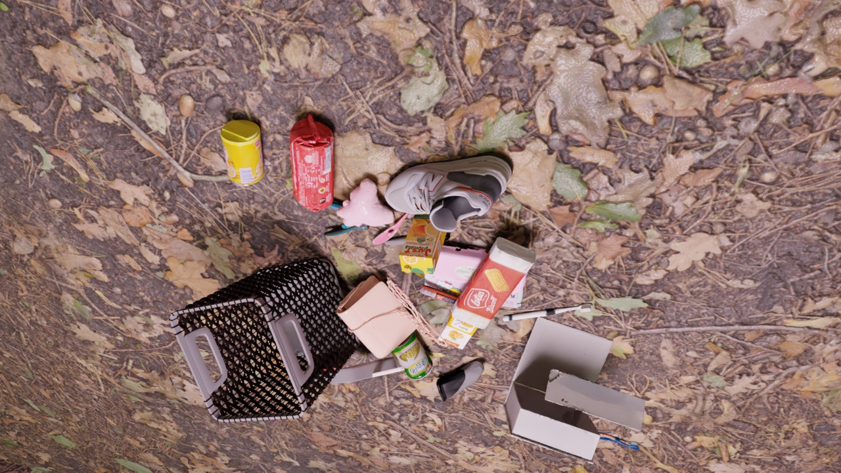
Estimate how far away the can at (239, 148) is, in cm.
107.9
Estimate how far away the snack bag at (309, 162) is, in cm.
105.3
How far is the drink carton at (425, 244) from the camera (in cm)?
108.5
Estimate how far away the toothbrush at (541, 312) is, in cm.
121.2
